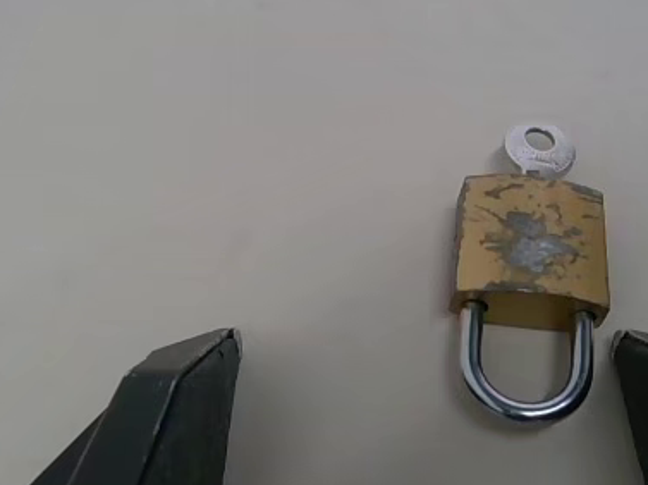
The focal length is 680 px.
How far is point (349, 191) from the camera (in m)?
0.117
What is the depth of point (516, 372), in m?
0.100
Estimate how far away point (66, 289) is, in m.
0.107
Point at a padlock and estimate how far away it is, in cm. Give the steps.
Pixel: (531, 227)
Opposite edges: (456, 272), (605, 272)
Size in pixels = 605 − 456 = 149 px
Physical size ≈ 2.2 cm
Distance from the camera = focal length × physical size / size in pixels = 680 × 2.2 / 149 = 10.0 cm
